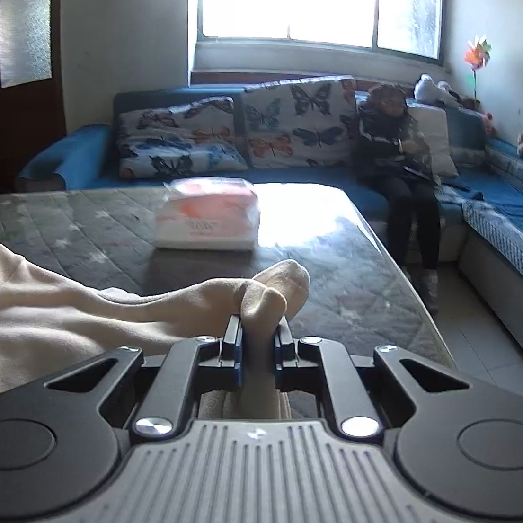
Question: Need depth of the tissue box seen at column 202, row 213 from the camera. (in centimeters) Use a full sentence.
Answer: The camera sees the tissue box seen at column 202, row 213 at a depth of 39.1cm.

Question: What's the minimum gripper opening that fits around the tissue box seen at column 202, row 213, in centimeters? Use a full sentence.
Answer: To fit around the tissue box seen at column 202, row 213, the fingers should spread 11.9cm.

